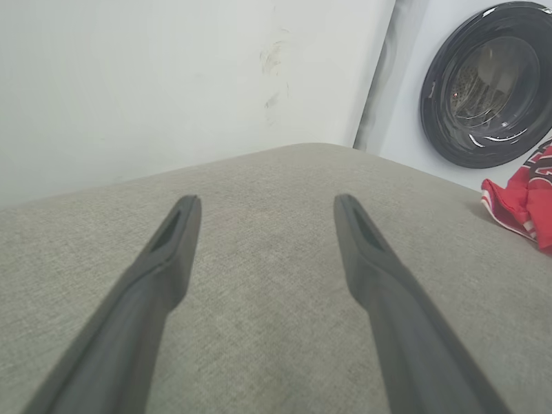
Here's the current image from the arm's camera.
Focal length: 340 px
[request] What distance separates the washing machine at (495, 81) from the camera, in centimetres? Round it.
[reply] 88 cm
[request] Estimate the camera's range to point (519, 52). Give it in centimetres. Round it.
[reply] 84 cm
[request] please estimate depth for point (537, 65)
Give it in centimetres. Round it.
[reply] 85 cm
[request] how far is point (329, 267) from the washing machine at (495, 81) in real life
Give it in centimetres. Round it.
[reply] 94 cm
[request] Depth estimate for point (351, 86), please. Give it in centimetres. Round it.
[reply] 96 cm
